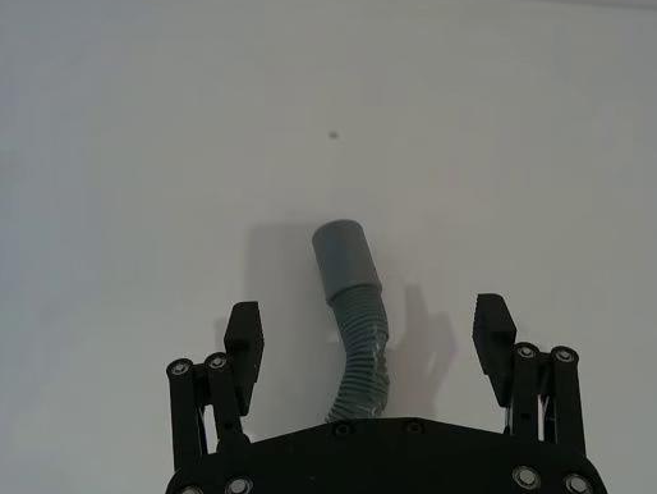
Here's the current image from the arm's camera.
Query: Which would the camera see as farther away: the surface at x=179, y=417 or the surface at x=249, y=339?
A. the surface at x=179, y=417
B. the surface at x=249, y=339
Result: B
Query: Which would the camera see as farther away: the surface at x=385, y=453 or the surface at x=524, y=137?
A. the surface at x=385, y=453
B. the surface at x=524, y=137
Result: B
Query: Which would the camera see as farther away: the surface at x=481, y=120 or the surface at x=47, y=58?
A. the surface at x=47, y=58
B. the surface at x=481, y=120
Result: A
